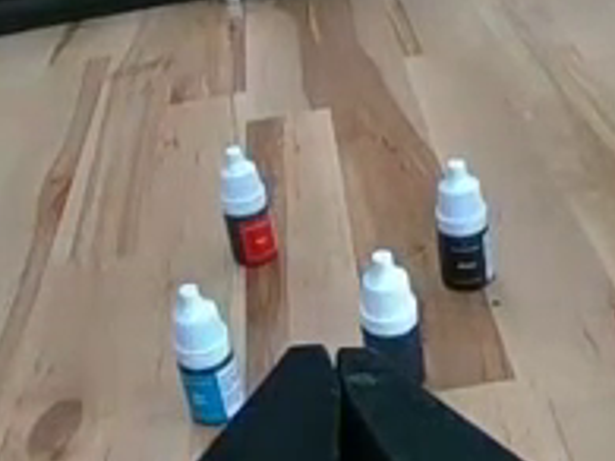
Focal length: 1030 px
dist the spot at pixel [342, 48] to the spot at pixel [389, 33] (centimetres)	3.1
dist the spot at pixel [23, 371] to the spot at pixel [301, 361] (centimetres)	30.0
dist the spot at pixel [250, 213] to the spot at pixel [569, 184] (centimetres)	13.3
